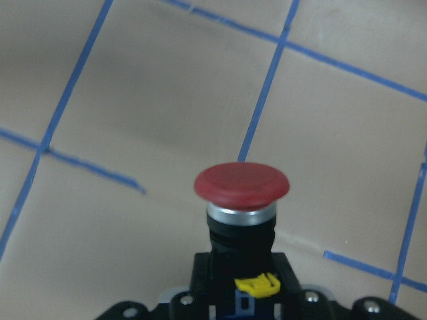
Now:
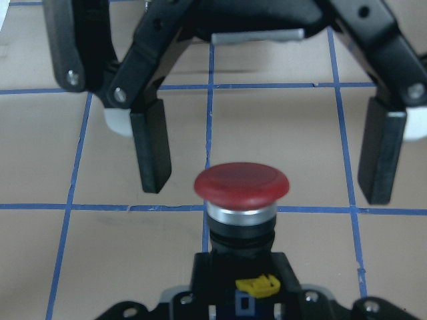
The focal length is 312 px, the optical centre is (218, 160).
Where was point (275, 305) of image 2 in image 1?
moved
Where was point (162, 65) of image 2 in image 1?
moved
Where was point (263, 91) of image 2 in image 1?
out of view
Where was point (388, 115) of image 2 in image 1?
moved
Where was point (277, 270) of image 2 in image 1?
on the gripper
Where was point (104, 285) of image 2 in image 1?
[118, 99]
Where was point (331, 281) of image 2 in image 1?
[374, 175]
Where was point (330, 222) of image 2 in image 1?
[394, 115]
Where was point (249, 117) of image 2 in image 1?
out of view
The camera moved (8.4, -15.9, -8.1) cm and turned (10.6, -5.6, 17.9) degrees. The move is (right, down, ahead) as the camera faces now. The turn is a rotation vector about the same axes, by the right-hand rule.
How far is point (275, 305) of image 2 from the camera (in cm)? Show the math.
Match in image 1: it moved, so can't triangulate
Depth by eye ≈ 13.1 cm
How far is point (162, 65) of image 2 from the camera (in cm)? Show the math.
Match in image 1: it moved, so can't triangulate
Depth by eye ≈ 13.4 cm
